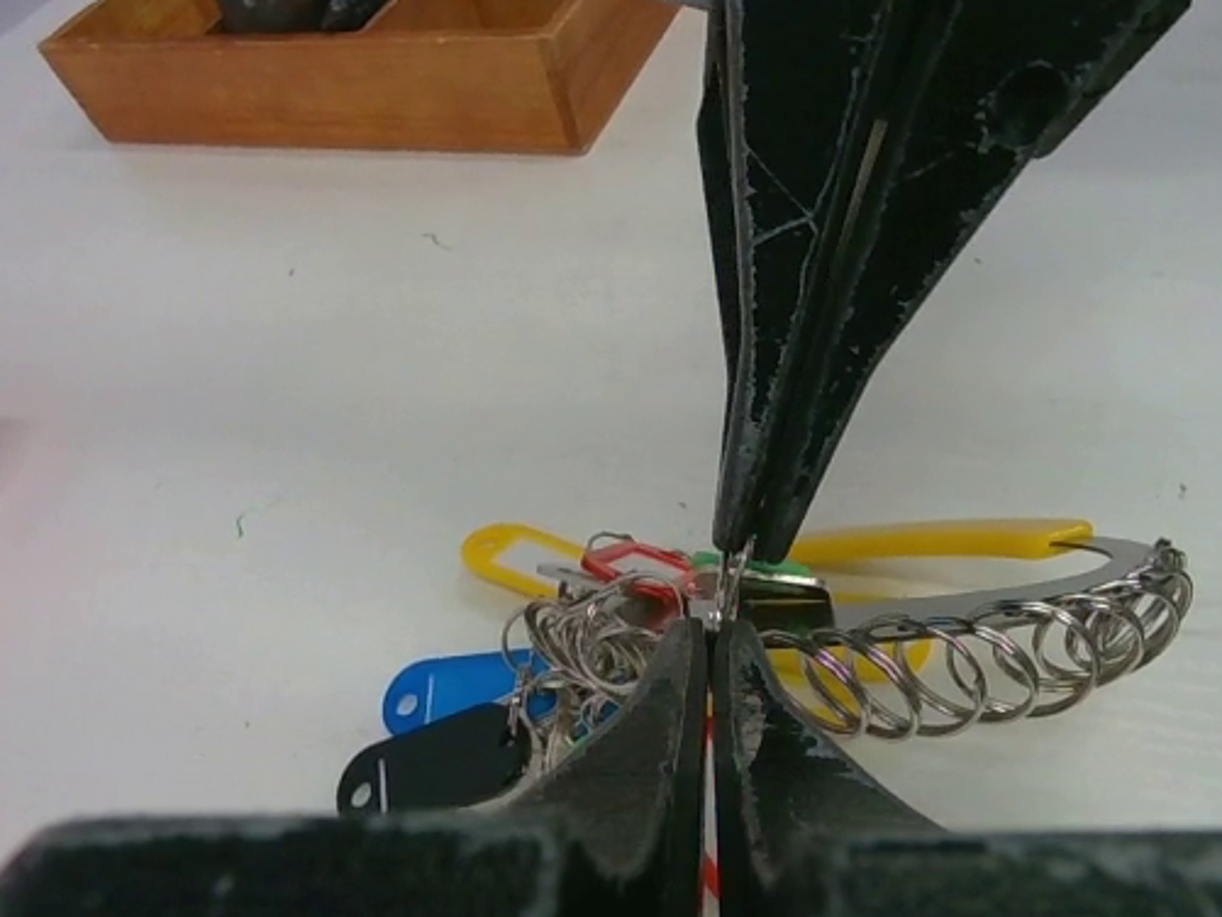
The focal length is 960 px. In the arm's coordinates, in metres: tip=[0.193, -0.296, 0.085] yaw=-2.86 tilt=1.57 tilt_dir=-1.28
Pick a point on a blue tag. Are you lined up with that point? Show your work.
Blue tag: at (437, 688)
Going straight down, the gripper lands at: (780, 818)
Offset right in the image: about -0.082 m
Offset up in the image: about 0.035 m
Image right, in the arm's axes = (cos(yaw), sin(yaw)) = (cos(-2.86), sin(-2.86)) = (-0.961, -0.278)
Image up, in the arm's axes = (-sin(yaw), cos(yaw)) = (0.278, -0.961)
Move = offset right * image right + offset up * image up = -0.082 * (-0.961, -0.278) + 0.035 * (0.278, -0.961) = (0.089, -0.011) m
New position = tip + move = (0.193, -0.296) + (0.089, -0.011) = (0.282, -0.307) m
Distance to move = sqrt(0.089^2 + (-0.011)^2) = 0.090 m
Lined up (within 0.02 m)? 0.090 >= 0.02, so no
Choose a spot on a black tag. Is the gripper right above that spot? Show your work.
Black tag: at (459, 762)
Going straight down, the gripper lands at: (780, 818)
Offset right in the image: about -0.073 m
Offset up in the image: about 0.015 m
Image right, in the arm's axes = (cos(yaw), sin(yaw)) = (cos(-2.86), sin(-2.86)) = (-0.961, -0.278)
Image up, in the arm's axes = (-sin(yaw), cos(yaw)) = (0.278, -0.961)
Move = offset right * image right + offset up * image up = -0.073 * (-0.961, -0.278) + 0.015 * (0.278, -0.961) = (0.074, 0.006) m
New position = tip + move = (0.193, -0.296) + (0.074, 0.006) = (0.267, -0.290) m
Distance to move = sqrt(0.074^2 + 0.006^2) = 0.074 m
Lined up (within 0.02 m)? 0.074 >= 0.02, so no
